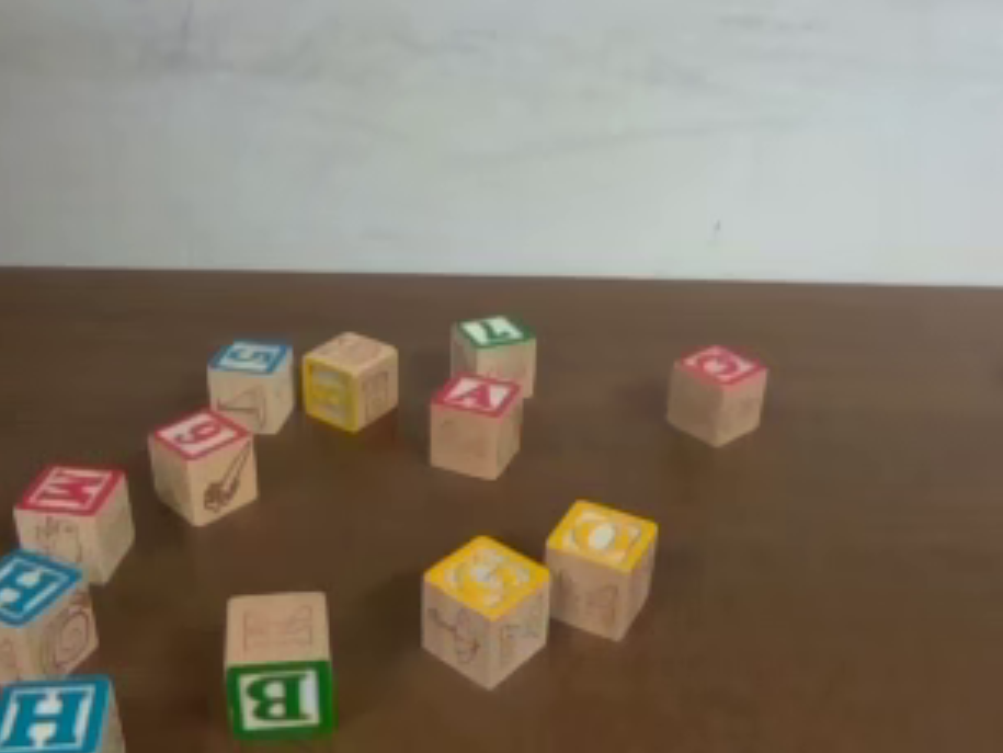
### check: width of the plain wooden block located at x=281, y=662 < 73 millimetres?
yes

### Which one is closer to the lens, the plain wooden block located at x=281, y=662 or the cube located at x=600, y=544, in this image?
the plain wooden block

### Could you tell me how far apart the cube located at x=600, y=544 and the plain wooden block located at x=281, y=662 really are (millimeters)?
112 millimetres

